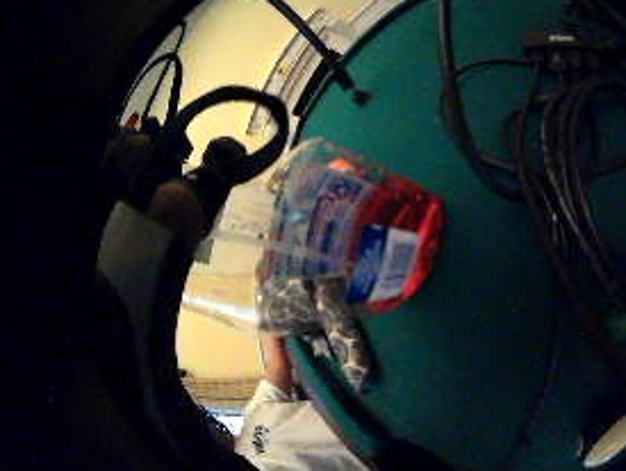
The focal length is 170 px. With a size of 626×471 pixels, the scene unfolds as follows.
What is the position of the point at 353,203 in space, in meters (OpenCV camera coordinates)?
(0.021, -0.017, 0.090)

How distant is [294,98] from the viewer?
2.33 meters

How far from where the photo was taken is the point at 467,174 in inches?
3.75

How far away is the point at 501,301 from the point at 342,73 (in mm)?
407

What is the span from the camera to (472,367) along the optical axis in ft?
0.23

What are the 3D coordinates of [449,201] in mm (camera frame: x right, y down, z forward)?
(112, -29, 112)

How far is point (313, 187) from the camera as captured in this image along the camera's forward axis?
87mm

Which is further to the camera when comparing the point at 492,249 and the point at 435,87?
the point at 435,87

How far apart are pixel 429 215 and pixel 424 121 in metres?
0.13

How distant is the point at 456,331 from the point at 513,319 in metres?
0.05

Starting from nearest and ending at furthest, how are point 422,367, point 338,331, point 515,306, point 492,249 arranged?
point 515,306 → point 492,249 → point 422,367 → point 338,331

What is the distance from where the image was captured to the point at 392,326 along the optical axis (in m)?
0.16

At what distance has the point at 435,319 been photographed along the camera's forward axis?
0.11 meters

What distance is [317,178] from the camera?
88mm

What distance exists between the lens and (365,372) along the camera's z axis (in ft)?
0.54

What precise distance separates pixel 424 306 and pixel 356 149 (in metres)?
0.28

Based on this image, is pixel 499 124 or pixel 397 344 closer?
pixel 499 124

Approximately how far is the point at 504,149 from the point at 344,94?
553 mm

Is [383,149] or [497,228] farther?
[383,149]

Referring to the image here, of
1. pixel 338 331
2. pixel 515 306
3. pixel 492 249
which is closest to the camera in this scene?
pixel 515 306

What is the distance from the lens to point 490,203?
7.7 centimetres

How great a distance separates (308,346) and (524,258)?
467mm

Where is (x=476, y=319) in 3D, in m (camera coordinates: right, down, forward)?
(0.110, 0.064, 0.077)
